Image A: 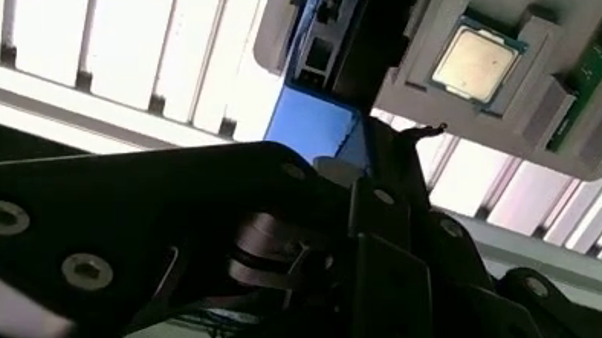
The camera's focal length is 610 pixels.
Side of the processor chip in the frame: right.
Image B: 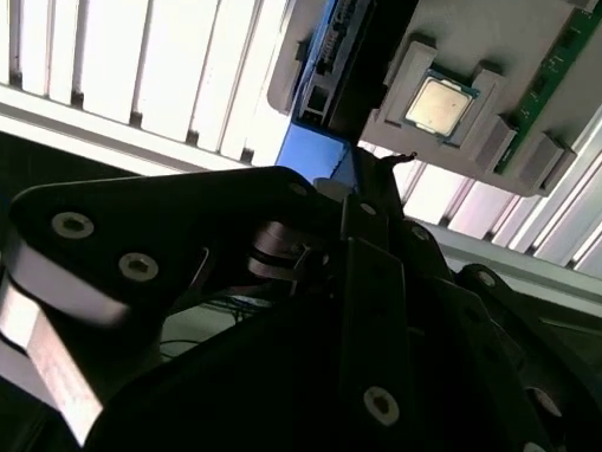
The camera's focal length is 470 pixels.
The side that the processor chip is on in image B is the right.
